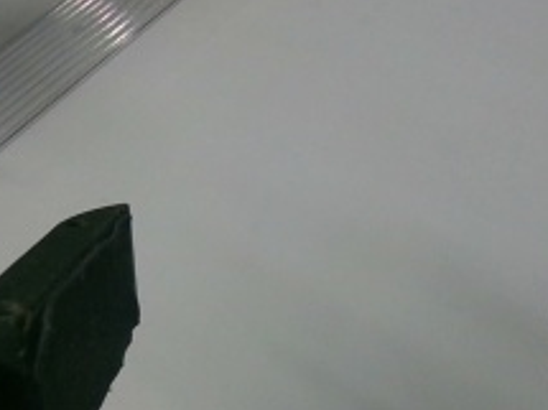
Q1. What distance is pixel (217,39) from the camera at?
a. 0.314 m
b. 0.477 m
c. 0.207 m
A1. a

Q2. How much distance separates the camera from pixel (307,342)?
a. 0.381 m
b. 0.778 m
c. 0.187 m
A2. c

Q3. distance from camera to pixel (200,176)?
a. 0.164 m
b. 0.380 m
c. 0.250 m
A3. c

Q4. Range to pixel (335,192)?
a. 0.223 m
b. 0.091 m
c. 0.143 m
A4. a

